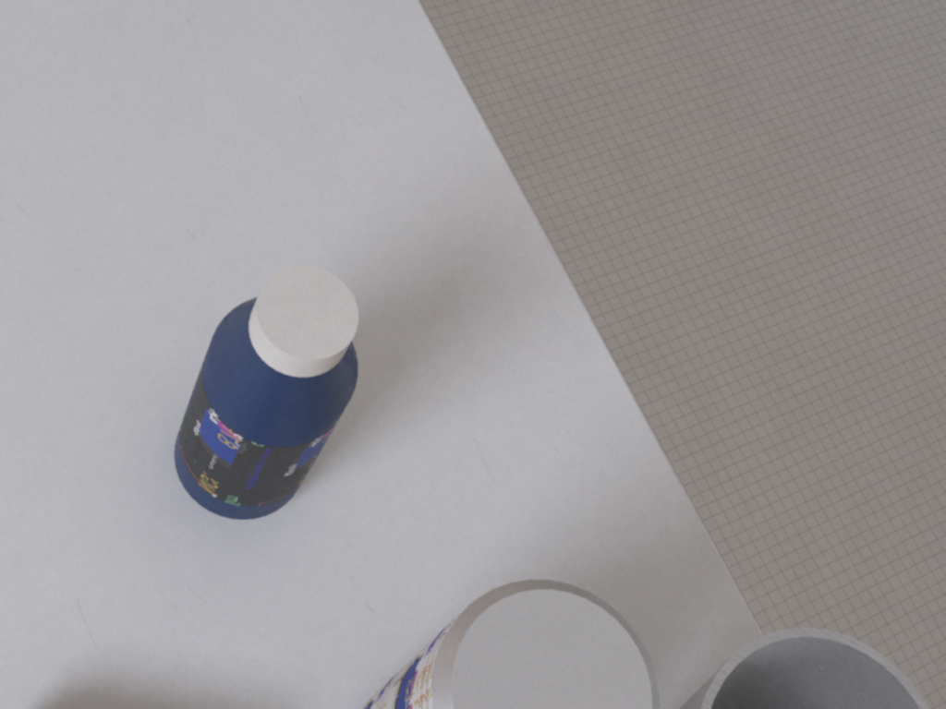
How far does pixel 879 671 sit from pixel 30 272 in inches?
12.59

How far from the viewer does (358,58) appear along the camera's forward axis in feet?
2.192

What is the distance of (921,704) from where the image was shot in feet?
1.677

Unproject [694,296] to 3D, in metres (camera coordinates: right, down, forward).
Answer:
(0.217, -0.057, 1.631)

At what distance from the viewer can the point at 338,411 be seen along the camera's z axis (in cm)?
50.9

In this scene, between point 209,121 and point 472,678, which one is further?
point 209,121

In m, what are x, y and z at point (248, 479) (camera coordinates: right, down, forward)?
(-0.073, 0.041, 0.540)

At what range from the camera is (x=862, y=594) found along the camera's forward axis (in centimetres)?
155.0

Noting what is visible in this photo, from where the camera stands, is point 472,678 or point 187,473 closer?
point 472,678

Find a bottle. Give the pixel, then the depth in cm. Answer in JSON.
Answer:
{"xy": [269, 394], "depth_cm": 49.3}

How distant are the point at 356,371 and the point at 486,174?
172mm

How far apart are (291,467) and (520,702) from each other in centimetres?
12.5

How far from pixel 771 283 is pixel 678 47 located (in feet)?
0.920

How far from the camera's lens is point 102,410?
1.898 ft

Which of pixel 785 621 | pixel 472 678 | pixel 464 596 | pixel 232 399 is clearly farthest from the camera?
pixel 785 621

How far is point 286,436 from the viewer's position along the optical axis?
19.89 inches

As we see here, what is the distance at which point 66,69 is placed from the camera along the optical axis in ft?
2.062

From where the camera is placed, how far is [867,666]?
20.35 inches
